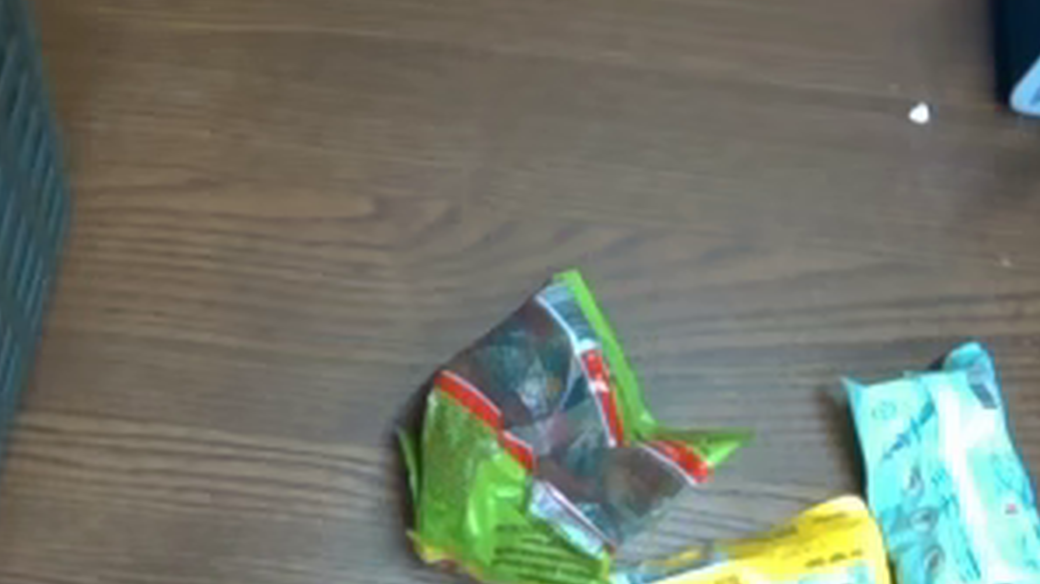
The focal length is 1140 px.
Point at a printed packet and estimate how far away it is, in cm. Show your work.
Pixel: (548, 470)
Edges: (446, 365), (625, 537)
Size in the image = √((625 − 446)² + (537 − 365)²) = 248 px
True size ≈ 10.4 cm
Distance = focal length × true size / size in the image = 1140 × 10.4 / 248 = 47.8 cm
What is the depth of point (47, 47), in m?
0.559
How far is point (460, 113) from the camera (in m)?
0.570
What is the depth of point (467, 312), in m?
0.540
